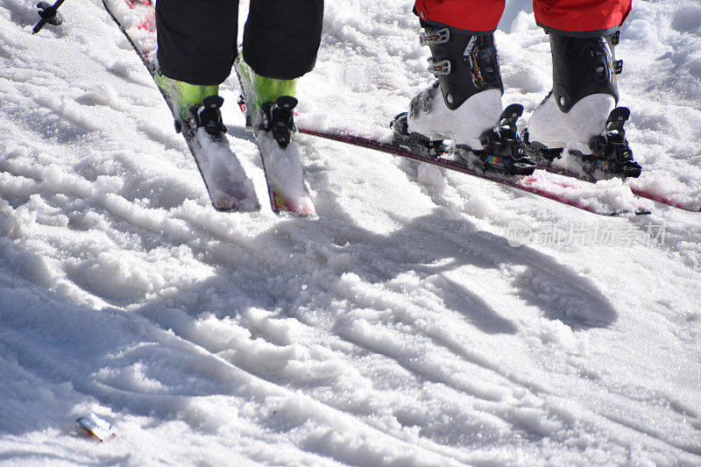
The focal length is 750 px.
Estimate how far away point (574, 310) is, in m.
1.475
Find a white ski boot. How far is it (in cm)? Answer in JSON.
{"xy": [464, 106], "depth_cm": 171.7}
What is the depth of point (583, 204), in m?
1.749
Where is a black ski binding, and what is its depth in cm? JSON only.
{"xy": [503, 146], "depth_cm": 171.7}
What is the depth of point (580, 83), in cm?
170.7
